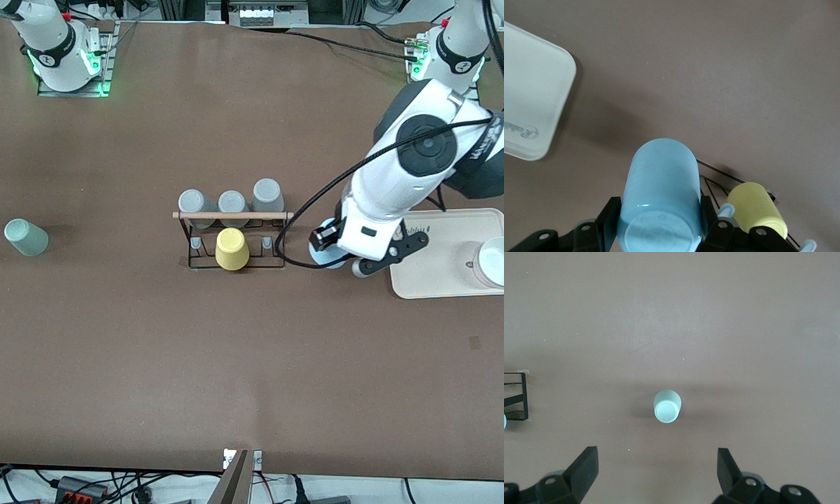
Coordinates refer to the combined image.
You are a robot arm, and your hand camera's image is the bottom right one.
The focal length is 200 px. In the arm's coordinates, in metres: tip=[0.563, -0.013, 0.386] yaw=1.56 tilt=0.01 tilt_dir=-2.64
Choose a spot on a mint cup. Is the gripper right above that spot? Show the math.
Mint cup: at (667, 406)
Where the gripper would land: (668, 385)
Gap right in the image ~ -0.003 m
Gap up in the image ~ -0.038 m
Image right, in the arm's axes = (cos(yaw), sin(yaw)) = (cos(1.56), sin(1.56)) = (0.011, 1.000)
Image up, in the arm's axes = (-sin(yaw), cos(yaw)) = (-1.000, 0.011)
Move = gap right * image right + gap up * image up = -0.003 * (0.011, 1.000) + (-0.038) * (-1.000, 0.011) = (0.038, -0.003) m
Target = tip + move = (0.563, -0.013) + (0.038, -0.003) = (0.601, -0.016) m
Length of the move = sqrt(0.038**2 + (-0.003)**2) = 0.038 m
Lined up (within 0.02 m)? 0.038 >= 0.02, so no
